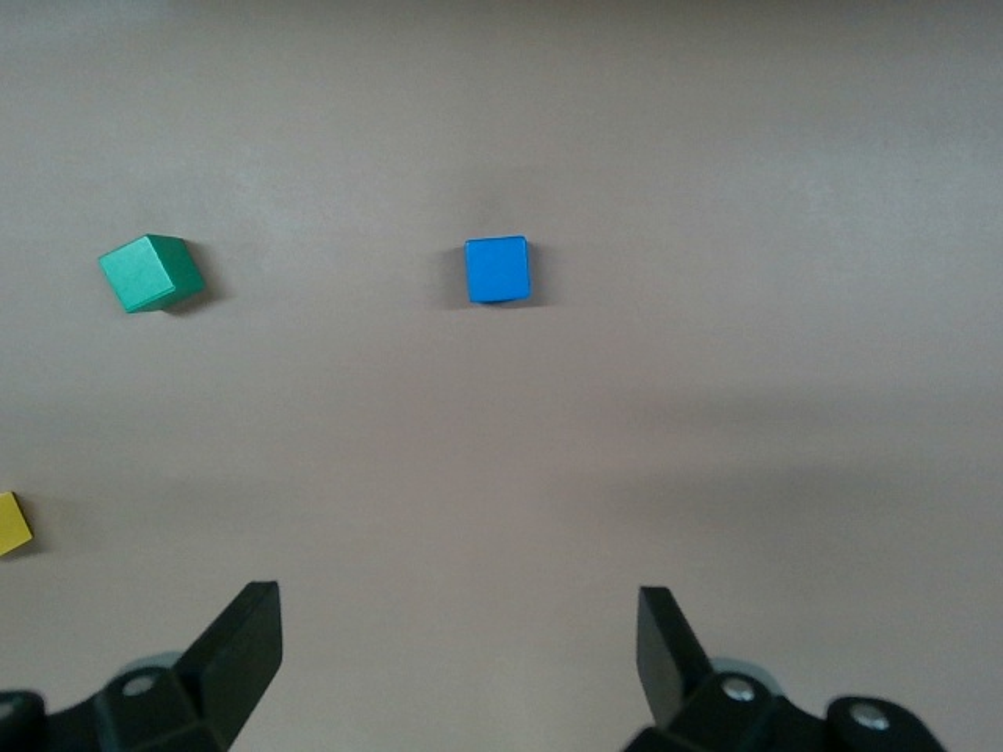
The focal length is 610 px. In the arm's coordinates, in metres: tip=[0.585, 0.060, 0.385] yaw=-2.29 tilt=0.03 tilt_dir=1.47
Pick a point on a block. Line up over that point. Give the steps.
Block: pixel (151, 273)
Going straight down, the gripper lands at: (498, 388)
Gap right in the picture ≈ -0.277 m
Gap up in the picture ≈ 0.105 m
Picture right, in the arm's axes = (cos(yaw), sin(yaw)) = (cos(-2.29), sin(-2.29)) = (-0.659, -0.752)
Picture up, in the arm's axes = (-sin(yaw), cos(yaw)) = (0.752, -0.659)
Move = gap right × picture right + gap up × picture up = -0.277 × (-0.659, -0.752) + 0.105 × (0.752, -0.659) = (0.262, 0.139) m
Target = tip + move = (0.585, 0.060) + (0.262, 0.139) = (0.847, 0.199) m
Distance to move = √(0.262² + 0.139²) = 0.297 m
Lined up before moving (within 0.02 m)? 0.297 ≥ 0.02, so no
